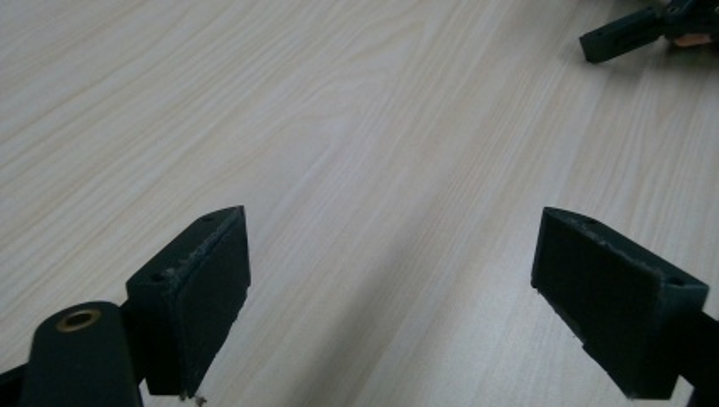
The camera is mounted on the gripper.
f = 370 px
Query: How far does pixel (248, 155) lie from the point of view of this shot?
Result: 20.1 centimetres
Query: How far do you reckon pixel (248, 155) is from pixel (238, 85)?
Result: 5.2 centimetres
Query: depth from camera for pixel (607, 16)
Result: 28.5 centimetres
